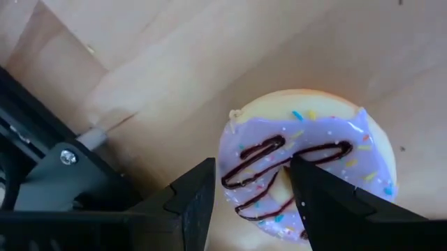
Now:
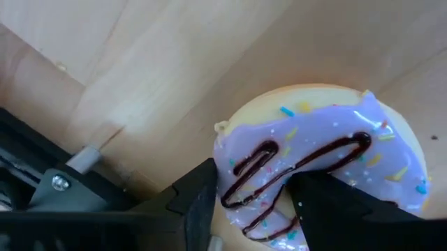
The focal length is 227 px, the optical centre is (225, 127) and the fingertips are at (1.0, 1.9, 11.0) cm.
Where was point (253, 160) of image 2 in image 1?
[261, 149]
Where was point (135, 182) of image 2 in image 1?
[135, 168]
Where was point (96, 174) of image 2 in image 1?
[97, 156]
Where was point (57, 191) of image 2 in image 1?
[64, 165]
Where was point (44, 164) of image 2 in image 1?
[52, 139]
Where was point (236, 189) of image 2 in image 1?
[238, 170]
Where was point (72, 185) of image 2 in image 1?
[80, 161]
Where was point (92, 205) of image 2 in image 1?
[95, 182]
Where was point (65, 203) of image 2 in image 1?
[68, 177]
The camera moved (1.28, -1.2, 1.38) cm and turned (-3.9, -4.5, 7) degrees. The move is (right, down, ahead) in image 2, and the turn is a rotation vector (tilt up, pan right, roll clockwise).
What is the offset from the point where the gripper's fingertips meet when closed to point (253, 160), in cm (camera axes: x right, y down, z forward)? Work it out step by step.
In image 1: (261, 149)
Lens distortion: small
With the camera's turn undone = (261, 149) rotated by (3.9, 4.5, -7) degrees = (281, 128)
Parallax in y = 128 - 160 = -32 px
Pixels from centre = 128 - 127 = 1 px
Depth = (focal length * move down - pixels from centre * move ahead) / parallax = (227 * (-1.2) - 1 * 1.38) / (-32) = (-272.4 - 1.38) / (-32) = -273.78 / (-32) = 8.6 cm
Right of the camera = (x - centre x) * depth / focal length = (253 - 225) * 8.6 / 227 = 1.1 cm
Down from the camera = (y - centre y) * depth / focal length = (160 - 127) * 8.6 / 227 = 1.3 cm
Offset = (right, down, depth) - fingertips = (1.1, 1.3, 8.6) - (1.0, 1.9, 11.0) = (0.1, -0.6, -2.4) cm
Between the fingers? maybe
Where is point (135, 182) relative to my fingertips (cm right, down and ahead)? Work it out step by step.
In image 1: (135, 168)
Lens distortion: small
With the camera's turn undone = (135, 168) rotated by (3.9, 4.5, -7) degrees = (160, 161)
Parallax in x = 160 - 135 = 25 px
Pixels from centre = 160 - 225 = -65 px
Depth = (focal length * move right - pixels from centre * move ahead) / parallax = (227 * 1.28 - (-65) * 1.38) / 25 = (290.56 - (-89.7)) / 25 = 380.26 / 25 = 15.2 cm
Right of the camera = (x - centre x) * depth / focal length = (135 - 225) * 15.2 / 227 = -6.0 cm
Down from the camera = (y - centre y) * depth / focal length = (182 - 127) * 15.2 / 227 = 3.7 cm
Offset = (right, down, depth) - fingertips = (-6.0, 3.7, 15.2) - (1.0, 1.9, 11.0) = (-7.0, 1.8, 4.2) cm
Between the fingers? no
